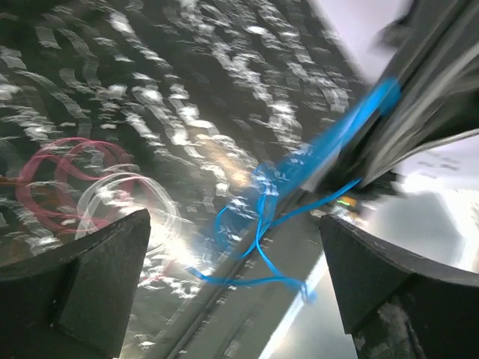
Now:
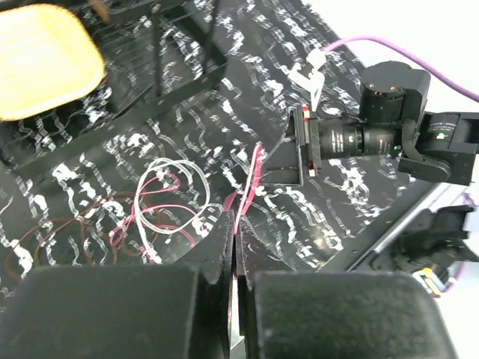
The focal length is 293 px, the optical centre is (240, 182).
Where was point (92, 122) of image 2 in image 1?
out of view
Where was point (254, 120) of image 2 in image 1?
[166, 44]
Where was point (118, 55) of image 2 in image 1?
out of view
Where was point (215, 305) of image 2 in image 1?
on the gripper
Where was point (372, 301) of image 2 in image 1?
on the gripper
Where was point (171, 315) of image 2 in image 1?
on the gripper
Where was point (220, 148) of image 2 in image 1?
[124, 87]
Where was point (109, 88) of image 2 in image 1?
out of view
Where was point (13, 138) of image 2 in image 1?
out of view
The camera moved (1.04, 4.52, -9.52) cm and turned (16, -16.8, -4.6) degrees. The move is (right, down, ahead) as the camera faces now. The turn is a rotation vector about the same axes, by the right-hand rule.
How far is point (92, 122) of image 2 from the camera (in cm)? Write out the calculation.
In image 1: out of view, so can't triangulate
Depth by eye ≈ 52.1 cm
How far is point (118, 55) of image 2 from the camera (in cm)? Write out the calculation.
In image 1: out of view, so can't triangulate
Depth by eye ≈ 57.8 cm
